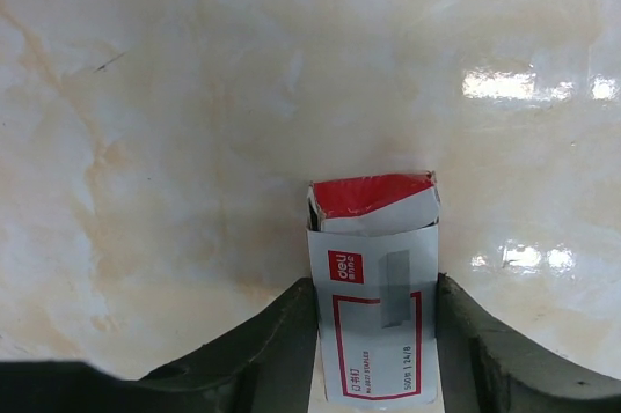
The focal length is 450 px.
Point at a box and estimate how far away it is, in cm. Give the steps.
Pixel: (374, 222)
Opposite edges: (316, 290), (435, 290)
Apparent size = 435 − 316 = 119 px
Physical size ≈ 3.5 cm
Depth = focal length × physical size ÷ apparent size = 450 × 3.5 ÷ 119 = 13.2 cm
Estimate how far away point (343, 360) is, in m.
0.144
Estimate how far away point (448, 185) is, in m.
0.136
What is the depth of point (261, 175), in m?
0.134
